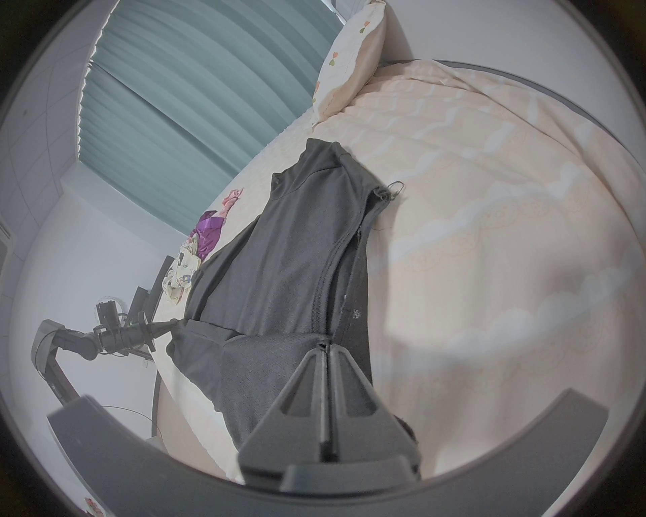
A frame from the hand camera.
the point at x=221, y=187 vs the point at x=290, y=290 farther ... the point at x=221, y=187
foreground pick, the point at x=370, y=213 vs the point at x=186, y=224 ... the point at x=370, y=213
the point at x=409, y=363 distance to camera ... 8.0 centimetres
